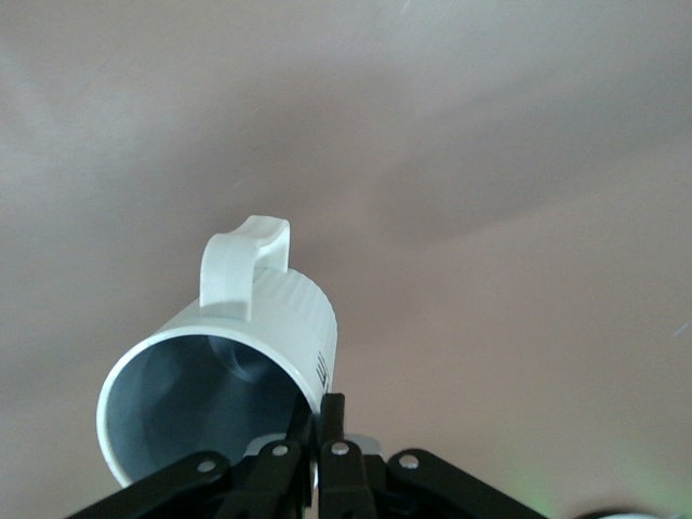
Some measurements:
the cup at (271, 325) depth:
15.3cm
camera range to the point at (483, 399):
46.4cm
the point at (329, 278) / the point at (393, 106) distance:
16.5cm
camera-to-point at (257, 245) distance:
15.0cm
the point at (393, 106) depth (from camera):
32.8cm
